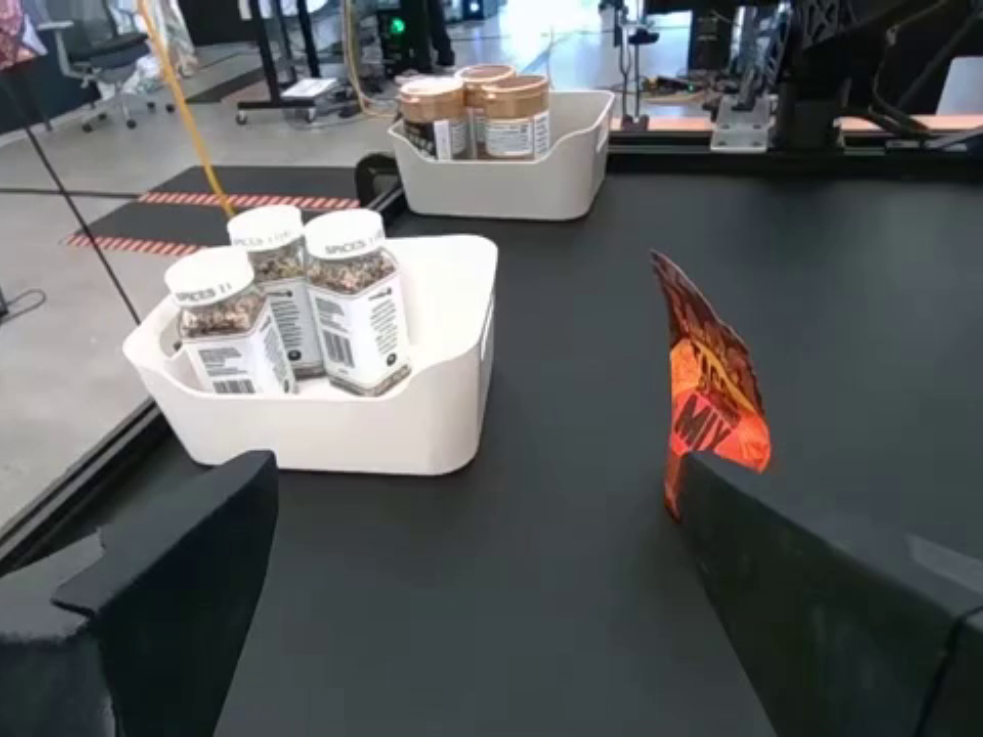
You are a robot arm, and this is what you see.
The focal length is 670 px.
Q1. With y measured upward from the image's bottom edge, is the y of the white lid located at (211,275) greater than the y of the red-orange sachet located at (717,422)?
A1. yes

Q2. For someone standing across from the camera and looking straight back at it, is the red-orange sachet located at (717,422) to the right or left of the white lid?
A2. left

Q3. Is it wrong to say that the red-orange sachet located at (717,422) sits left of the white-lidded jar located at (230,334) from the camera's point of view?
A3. yes

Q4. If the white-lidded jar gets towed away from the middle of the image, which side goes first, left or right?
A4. left

